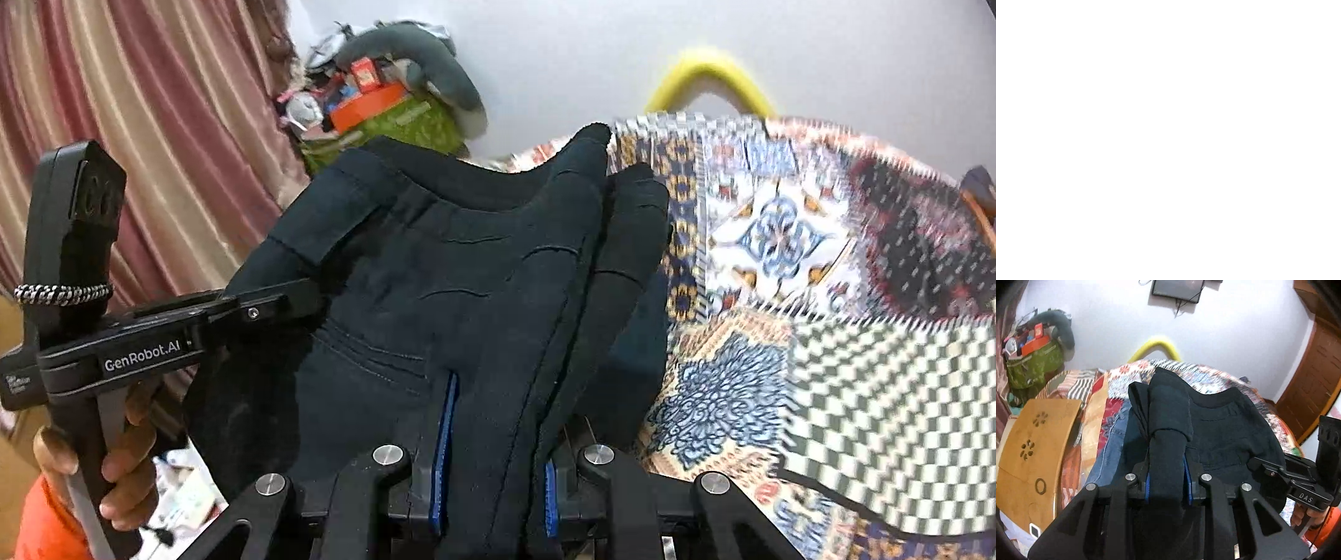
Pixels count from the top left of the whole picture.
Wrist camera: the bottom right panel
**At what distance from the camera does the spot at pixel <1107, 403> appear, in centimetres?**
37.0 cm

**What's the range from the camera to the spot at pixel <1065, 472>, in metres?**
0.269 m

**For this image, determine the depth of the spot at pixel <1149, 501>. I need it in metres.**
0.070 m

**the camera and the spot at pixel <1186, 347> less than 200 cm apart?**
yes

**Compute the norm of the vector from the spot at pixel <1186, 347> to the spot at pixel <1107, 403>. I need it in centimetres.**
108.0 cm

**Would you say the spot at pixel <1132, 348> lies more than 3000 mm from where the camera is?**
no

